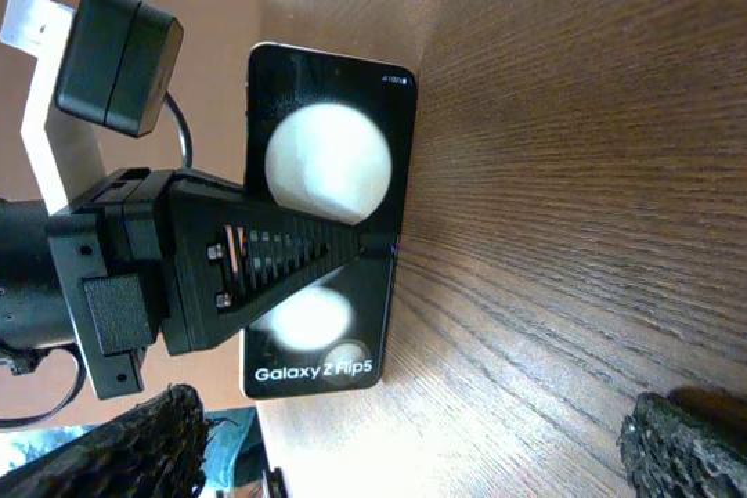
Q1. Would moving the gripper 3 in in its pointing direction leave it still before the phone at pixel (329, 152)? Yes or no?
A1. yes

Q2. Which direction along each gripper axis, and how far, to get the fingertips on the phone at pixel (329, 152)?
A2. left: 1.6 in; up: 1.1 in; forward: 4.9 in

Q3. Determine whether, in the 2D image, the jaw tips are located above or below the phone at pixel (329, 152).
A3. below

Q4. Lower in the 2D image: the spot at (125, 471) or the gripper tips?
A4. the spot at (125, 471)

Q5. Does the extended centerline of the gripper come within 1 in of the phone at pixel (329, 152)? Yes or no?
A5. no

